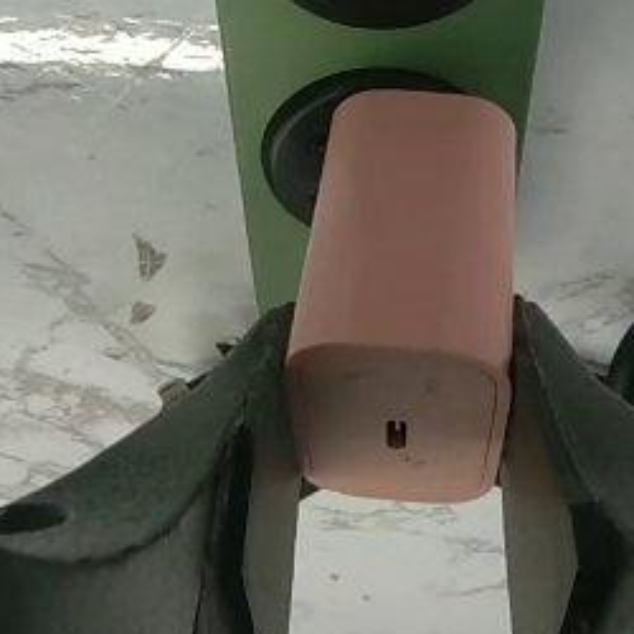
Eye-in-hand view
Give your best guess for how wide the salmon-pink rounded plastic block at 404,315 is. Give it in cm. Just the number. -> 2.6
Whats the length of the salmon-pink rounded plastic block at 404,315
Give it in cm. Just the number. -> 5.6
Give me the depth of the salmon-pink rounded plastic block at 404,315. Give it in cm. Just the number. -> 11.7
